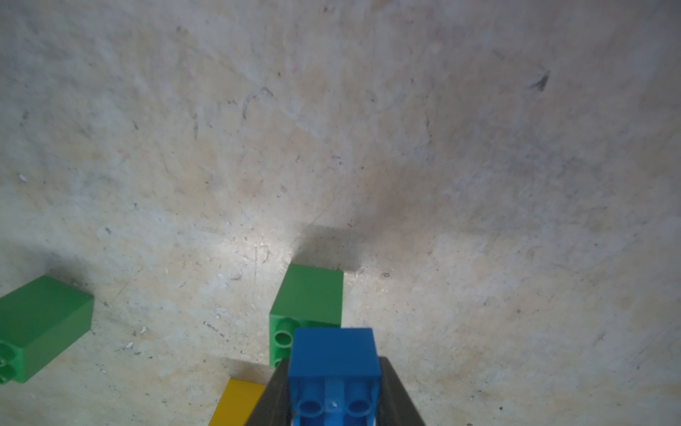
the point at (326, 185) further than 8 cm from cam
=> Yes
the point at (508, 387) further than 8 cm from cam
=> Yes
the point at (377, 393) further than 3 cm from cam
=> Yes
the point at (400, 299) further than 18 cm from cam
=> No
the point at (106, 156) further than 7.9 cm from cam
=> Yes
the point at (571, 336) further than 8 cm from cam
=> Yes
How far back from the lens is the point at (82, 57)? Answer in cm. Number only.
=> 10.7
